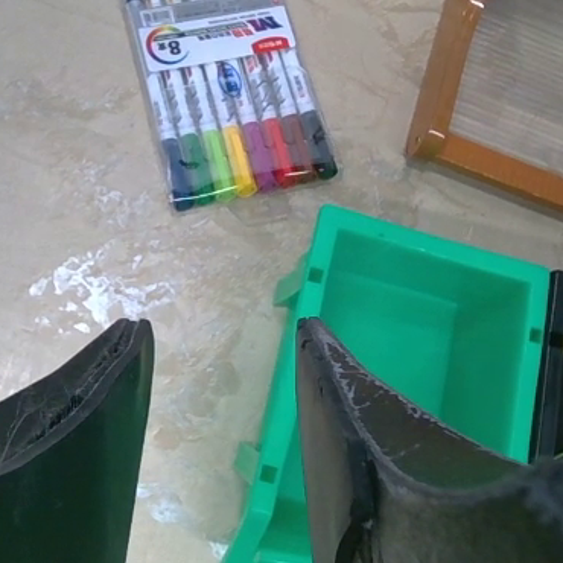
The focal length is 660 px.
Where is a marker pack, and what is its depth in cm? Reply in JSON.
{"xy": [239, 131], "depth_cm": 38.6}
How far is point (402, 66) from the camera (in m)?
0.429
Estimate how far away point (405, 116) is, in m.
0.420
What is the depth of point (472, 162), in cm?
39.2
